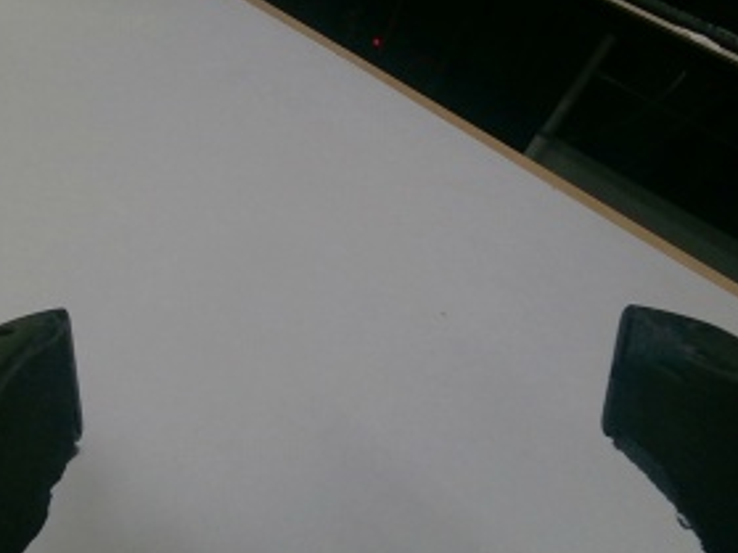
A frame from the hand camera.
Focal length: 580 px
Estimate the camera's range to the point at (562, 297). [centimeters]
31.0 cm
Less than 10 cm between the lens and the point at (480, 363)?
no
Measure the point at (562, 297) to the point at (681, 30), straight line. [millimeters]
1153 mm
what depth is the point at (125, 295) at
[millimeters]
180 mm
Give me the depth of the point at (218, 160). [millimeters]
270 mm
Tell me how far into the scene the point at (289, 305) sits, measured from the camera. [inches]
8.3 in
